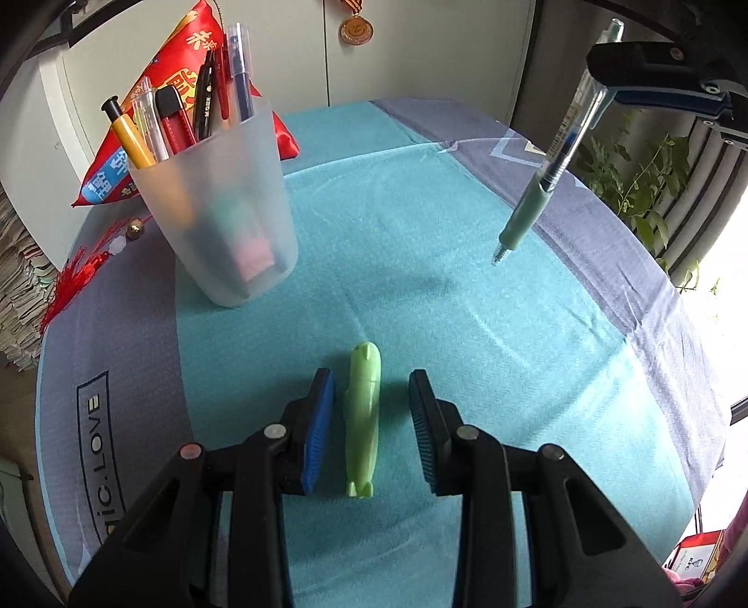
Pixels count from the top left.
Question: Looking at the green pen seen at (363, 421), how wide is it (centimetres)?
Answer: ~1.4 cm

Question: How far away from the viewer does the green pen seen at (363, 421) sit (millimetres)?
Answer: ~108 mm

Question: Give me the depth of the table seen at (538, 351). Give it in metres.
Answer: ~0.136 m

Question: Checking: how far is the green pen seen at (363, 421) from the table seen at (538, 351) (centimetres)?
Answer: ~9.9 cm

